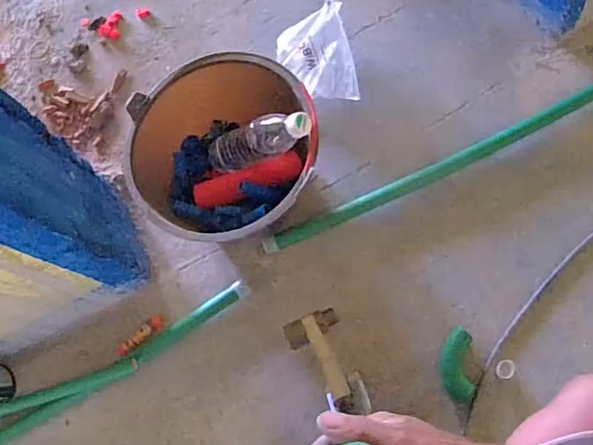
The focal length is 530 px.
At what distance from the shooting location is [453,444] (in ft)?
1.086

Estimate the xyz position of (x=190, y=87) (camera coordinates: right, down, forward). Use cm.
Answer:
(-17.6, -23.2, 87.5)

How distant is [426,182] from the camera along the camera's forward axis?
33.75 inches

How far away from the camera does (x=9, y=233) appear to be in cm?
52.2

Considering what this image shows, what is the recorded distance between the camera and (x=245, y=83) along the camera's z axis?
918mm

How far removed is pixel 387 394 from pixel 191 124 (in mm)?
545

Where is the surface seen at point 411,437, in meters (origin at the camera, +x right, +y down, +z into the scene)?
(0.085, 0.140, 0.331)

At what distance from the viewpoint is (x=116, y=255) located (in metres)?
0.750

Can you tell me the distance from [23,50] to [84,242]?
694 millimetres

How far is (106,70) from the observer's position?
1.018 meters

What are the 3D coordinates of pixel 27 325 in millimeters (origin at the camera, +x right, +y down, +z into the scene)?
(-426, 173, 765)

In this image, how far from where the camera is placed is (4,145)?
0.540m

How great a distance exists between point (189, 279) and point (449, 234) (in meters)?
0.437

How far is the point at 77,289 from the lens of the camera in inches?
29.30

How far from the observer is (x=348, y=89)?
0.898m
